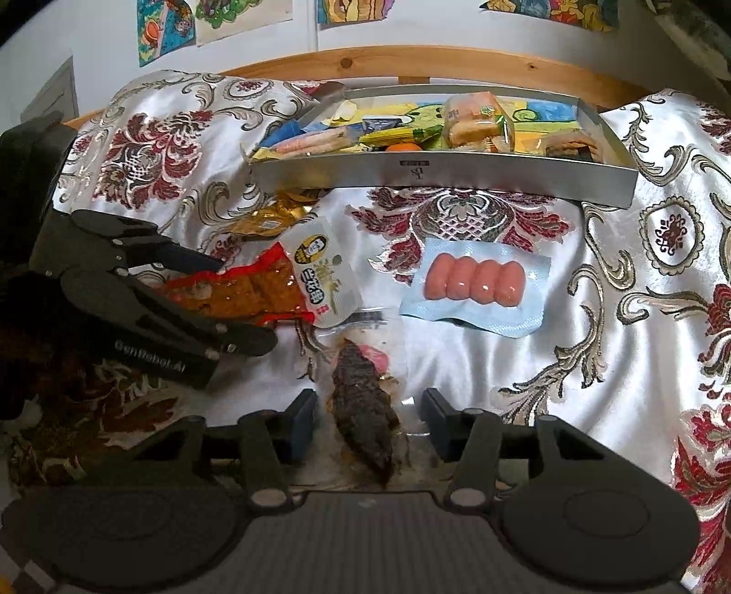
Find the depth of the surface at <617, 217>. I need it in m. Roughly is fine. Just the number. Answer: 0.20
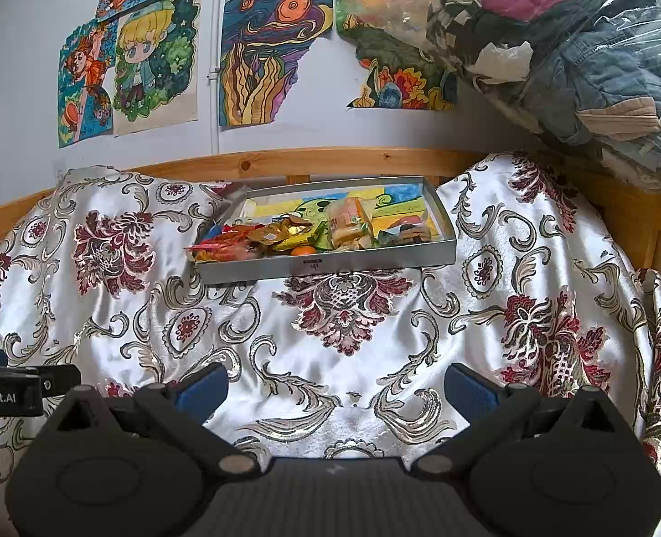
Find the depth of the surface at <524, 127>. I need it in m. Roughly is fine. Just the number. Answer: 0.48
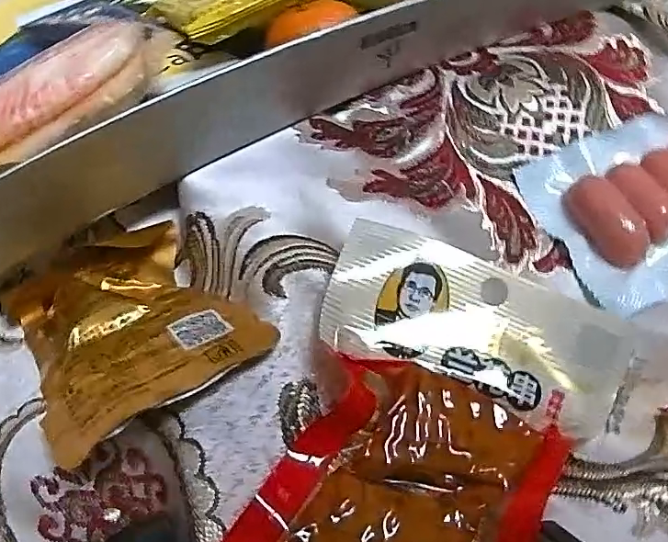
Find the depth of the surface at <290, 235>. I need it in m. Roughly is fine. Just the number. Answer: 0.19
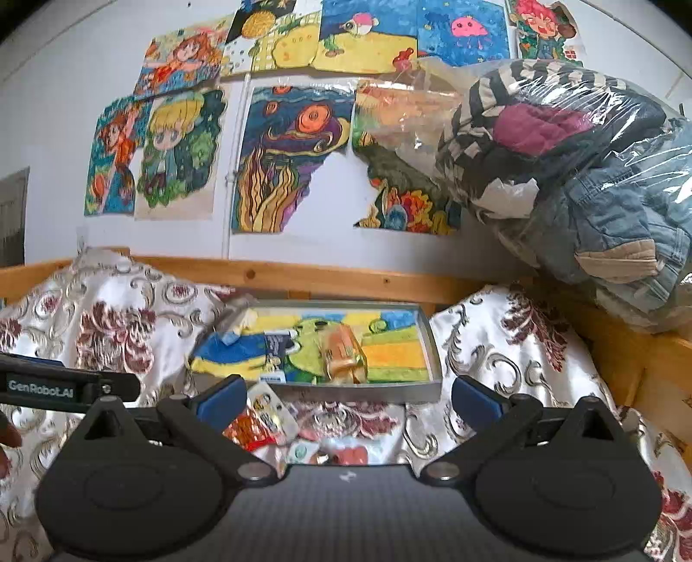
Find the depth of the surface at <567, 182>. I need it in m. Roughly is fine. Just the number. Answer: 0.33
